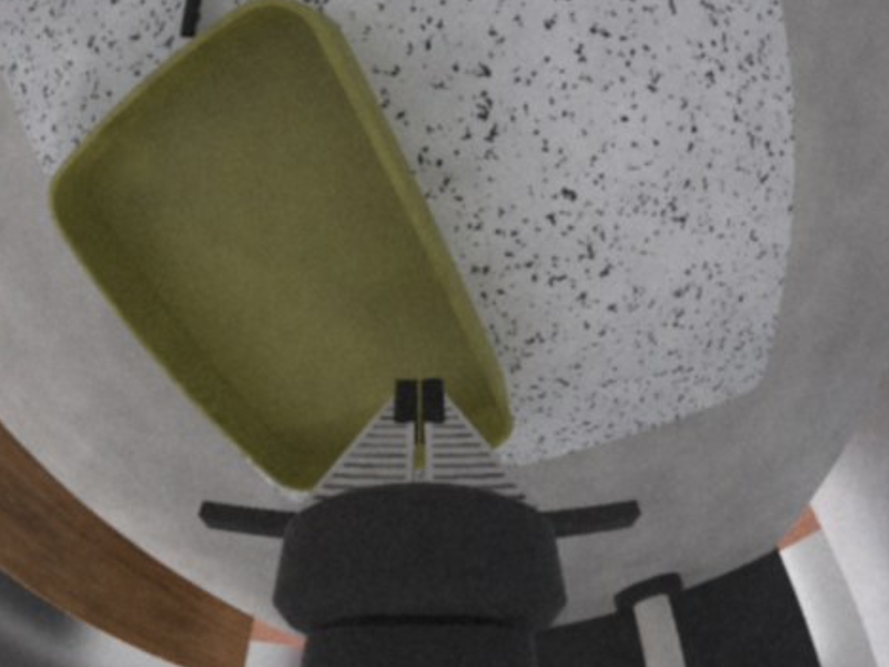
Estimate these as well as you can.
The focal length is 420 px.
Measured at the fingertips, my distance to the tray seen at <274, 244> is 3.0 inches.
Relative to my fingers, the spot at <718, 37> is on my right.
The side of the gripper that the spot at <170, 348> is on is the left.
